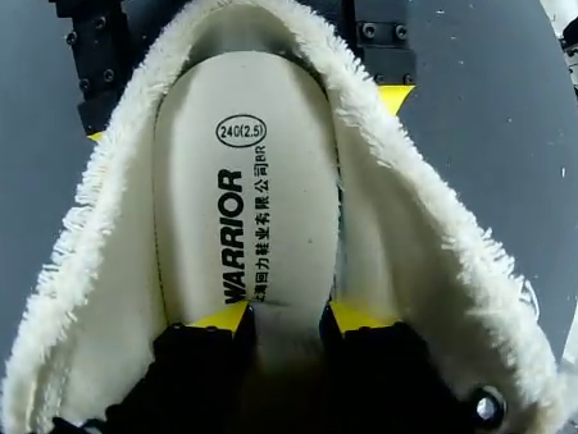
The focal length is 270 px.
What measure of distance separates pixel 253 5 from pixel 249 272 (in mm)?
90

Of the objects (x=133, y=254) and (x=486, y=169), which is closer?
(x=133, y=254)

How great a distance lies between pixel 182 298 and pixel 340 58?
9.7cm

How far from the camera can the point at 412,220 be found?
0.190 ft

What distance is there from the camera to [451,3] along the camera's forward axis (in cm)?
10.2

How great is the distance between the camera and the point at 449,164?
0.366ft

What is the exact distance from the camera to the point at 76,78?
10.4cm

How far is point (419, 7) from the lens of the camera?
4.05 inches

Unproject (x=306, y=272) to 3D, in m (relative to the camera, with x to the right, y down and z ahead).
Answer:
(0.007, 0.020, 0.097)

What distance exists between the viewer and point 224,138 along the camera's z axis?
0.091 metres

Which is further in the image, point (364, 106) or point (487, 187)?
point (487, 187)

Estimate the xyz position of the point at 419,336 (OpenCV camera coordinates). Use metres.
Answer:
(0.039, 0.036, 0.069)

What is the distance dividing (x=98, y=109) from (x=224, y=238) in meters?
0.068

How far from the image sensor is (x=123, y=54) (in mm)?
70

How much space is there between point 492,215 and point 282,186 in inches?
4.44

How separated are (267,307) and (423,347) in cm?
5.8

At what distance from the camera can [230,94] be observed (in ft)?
0.293

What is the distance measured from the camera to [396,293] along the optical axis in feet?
0.260

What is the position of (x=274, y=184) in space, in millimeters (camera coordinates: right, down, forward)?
(-5, -11, 94)

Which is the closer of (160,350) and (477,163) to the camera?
(160,350)
